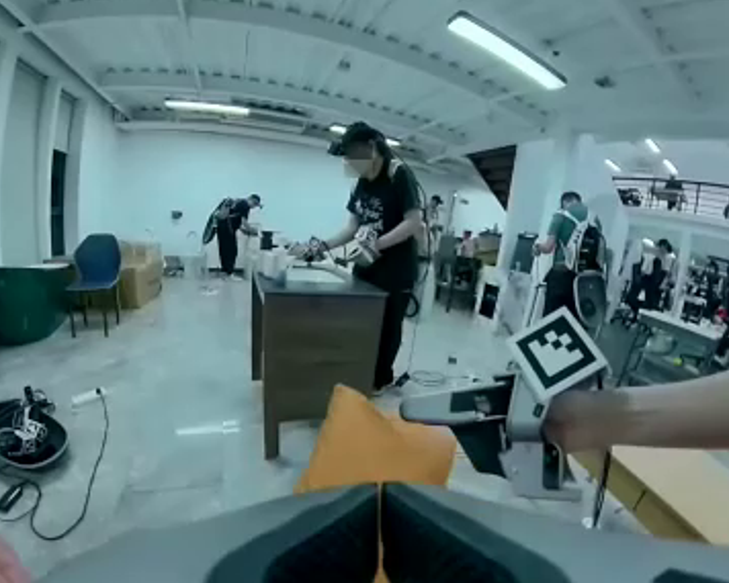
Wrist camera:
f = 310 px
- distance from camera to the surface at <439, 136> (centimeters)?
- around 455.4 centimeters
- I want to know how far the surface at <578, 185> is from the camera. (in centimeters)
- around 327.2 centimeters
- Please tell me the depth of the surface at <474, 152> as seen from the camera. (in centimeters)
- around 458.6 centimeters
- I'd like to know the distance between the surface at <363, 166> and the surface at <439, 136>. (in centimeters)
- around 374.4 centimeters
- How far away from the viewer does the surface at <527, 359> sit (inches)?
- around 9.3 inches
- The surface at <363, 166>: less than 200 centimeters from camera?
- yes
